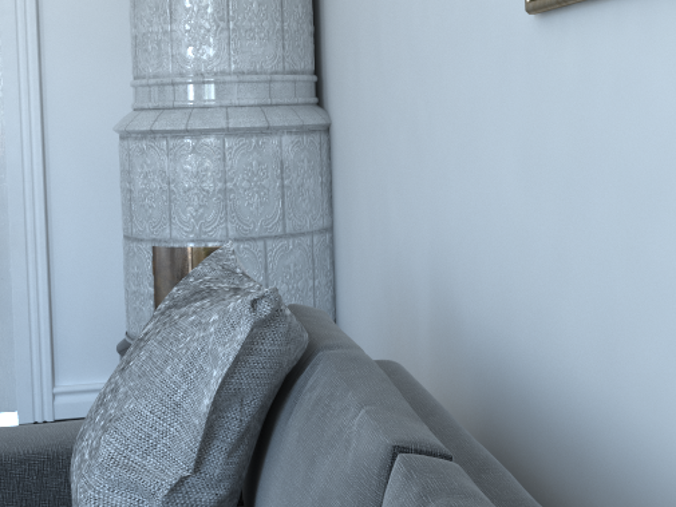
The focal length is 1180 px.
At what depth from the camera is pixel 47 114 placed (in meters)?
4.18

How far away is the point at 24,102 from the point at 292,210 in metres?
1.11

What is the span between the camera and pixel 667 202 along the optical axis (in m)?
1.36

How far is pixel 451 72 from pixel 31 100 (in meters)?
2.27

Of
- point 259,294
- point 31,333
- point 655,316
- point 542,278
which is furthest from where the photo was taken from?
point 31,333

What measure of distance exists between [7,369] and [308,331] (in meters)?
2.63

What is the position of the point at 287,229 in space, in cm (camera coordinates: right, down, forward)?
(-16, -8, 369)

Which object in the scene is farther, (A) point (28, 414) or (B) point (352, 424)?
(A) point (28, 414)

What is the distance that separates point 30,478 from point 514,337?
0.90 metres

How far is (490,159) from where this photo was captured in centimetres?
206

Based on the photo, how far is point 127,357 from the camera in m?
1.88

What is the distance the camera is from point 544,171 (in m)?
1.78

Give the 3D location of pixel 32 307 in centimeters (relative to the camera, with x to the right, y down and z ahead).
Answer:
(-107, 18, 423)

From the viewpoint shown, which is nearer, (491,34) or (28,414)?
(491,34)

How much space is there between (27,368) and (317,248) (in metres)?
1.19

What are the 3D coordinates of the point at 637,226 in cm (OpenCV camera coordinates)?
(37, -3, 145)

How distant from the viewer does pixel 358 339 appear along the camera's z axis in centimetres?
354

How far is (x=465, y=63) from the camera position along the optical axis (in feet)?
7.16

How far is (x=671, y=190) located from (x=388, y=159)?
1623mm

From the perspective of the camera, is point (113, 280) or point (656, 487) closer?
point (656, 487)

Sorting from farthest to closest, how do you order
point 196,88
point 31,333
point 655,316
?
point 31,333 > point 196,88 > point 655,316

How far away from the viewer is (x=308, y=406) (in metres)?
1.67

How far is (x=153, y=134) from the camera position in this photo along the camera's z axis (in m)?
3.66
